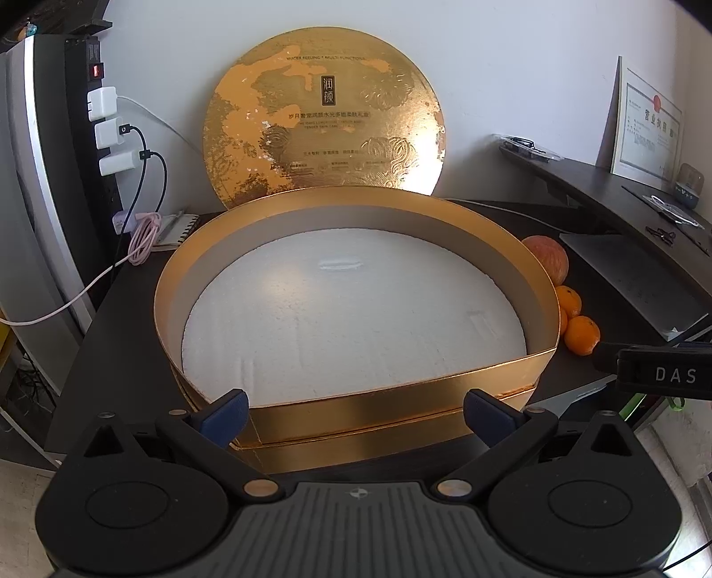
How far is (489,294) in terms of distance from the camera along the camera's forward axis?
366mm

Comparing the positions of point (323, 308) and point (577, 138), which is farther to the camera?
point (577, 138)

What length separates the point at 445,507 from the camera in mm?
53

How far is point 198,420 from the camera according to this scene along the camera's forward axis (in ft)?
0.318

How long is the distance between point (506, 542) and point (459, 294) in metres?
0.339

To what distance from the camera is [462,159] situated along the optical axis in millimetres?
590

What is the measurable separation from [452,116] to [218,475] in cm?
65.2

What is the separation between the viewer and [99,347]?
11.76 inches

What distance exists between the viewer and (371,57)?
38.9 centimetres

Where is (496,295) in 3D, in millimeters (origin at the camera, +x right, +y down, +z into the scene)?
(162, -20, 366)

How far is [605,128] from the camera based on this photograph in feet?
1.828

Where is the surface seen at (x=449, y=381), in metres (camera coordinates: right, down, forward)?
(0.054, 0.041, 0.191)

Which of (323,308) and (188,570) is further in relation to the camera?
(323,308)

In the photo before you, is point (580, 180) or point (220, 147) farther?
point (580, 180)

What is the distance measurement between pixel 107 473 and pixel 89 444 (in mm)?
20

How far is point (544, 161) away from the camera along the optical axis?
50.0 centimetres

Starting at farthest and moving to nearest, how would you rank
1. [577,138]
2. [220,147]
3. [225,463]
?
[577,138]
[220,147]
[225,463]

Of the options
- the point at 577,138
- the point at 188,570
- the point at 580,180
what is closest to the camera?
the point at 188,570

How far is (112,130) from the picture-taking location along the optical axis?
0.321 m

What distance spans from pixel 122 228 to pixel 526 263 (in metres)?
0.529

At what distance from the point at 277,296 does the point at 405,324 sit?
0.452 feet

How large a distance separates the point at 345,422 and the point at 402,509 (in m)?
0.143

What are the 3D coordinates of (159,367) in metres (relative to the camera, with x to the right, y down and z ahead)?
(-0.202, 0.055, 0.288)
